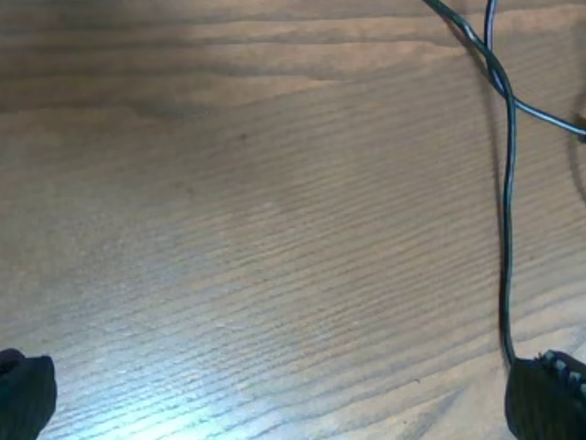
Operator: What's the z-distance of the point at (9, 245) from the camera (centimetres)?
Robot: Depth: 22.4 cm.
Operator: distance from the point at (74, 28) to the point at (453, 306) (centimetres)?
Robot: About 24.2 cm apart.
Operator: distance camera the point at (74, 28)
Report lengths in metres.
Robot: Its depth is about 0.241 m.
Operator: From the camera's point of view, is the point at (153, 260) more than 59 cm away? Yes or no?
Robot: no
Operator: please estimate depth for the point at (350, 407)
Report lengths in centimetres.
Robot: Maybe 27.3 cm.
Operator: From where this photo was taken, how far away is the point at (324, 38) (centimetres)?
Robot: Roughly 28.7 cm.
